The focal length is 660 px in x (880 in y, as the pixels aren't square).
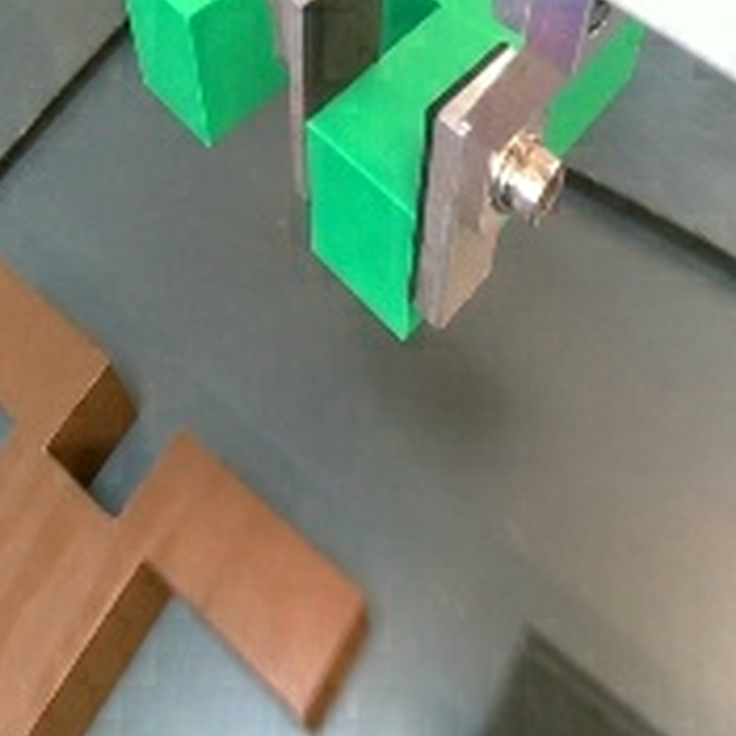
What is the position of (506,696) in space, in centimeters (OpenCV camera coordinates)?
(3.7, 6.6, 17.8)

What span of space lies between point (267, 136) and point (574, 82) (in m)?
0.17

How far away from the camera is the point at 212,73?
17.3cm

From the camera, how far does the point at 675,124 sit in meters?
0.26

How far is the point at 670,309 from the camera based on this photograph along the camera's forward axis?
25.7 cm

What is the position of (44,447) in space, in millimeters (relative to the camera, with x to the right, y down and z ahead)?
(-105, 19, 209)

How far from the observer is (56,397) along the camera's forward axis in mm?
216

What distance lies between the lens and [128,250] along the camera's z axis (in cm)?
27.9

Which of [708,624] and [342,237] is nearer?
[342,237]

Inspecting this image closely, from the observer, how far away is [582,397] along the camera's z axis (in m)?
0.24

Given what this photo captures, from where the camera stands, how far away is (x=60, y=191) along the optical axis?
0.29 m

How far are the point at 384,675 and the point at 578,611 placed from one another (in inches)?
2.51

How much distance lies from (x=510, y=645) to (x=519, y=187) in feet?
0.43

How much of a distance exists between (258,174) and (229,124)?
10.8 centimetres

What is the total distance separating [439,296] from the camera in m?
0.13

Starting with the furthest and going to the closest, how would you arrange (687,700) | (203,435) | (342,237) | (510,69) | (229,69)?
(203,435) → (687,700) → (229,69) → (342,237) → (510,69)

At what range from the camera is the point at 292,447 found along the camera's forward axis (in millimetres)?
240

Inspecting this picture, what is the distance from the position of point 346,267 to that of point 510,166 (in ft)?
0.17

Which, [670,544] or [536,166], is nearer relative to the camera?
[536,166]

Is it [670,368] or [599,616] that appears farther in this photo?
[670,368]

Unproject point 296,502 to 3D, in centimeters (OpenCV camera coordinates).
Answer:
(-2.5, 3.5, 23.1)

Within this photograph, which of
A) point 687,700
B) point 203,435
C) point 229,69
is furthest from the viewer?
point 203,435

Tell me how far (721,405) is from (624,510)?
0.05 m
